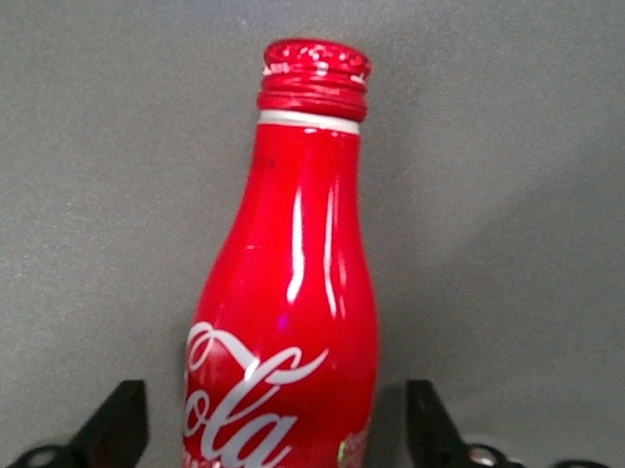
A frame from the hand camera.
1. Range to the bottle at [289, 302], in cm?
around 10.9 cm
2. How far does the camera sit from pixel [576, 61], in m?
around 0.146 m
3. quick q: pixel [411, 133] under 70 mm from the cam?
no
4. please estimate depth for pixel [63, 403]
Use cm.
around 15.8 cm
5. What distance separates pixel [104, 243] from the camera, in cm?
around 15.1 cm
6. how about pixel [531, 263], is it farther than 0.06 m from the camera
yes
